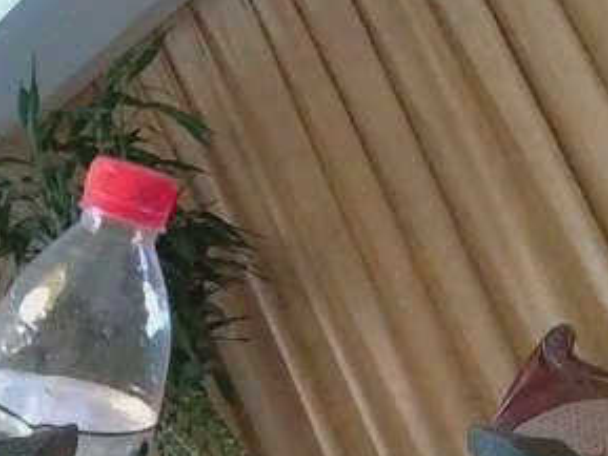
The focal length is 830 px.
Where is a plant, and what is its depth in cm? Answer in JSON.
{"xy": [22, 194], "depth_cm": 245.9}
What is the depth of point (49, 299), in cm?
28.4
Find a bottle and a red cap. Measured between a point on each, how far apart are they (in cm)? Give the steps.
Bottle: at (72, 351), depth ≈ 28.2 cm
Red cap: at (129, 192), depth ≈ 28.8 cm
Gap across the image ≈ 5.8 cm
Depth gap = 28.8 − 28.2 = 0.6 cm
Total distance = √(gap across the image² + depth gap²) = √(5.8² + 0.6²) = 5.8 cm
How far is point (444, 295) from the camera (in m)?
2.504
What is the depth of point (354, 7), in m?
2.546
